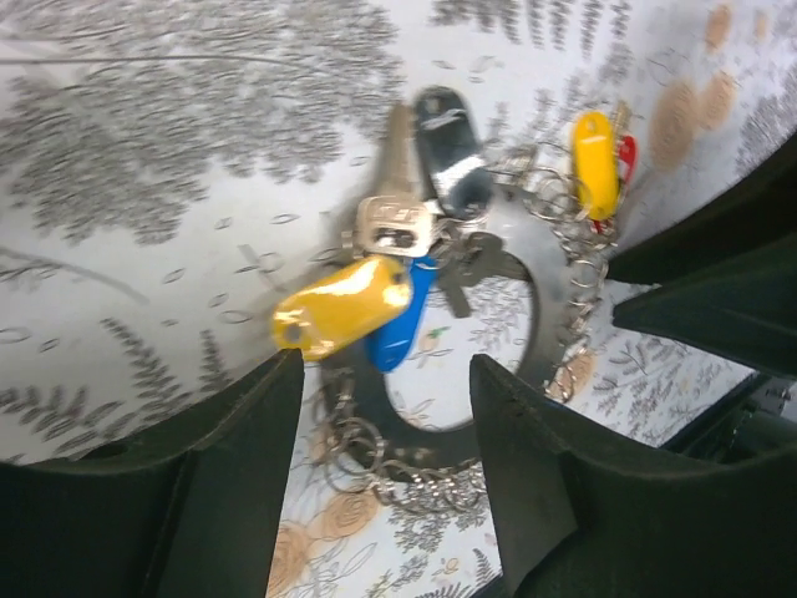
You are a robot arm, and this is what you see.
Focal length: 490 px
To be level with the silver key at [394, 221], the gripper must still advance 47 millimetres.
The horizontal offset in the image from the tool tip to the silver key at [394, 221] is 3 millimetres to the right.
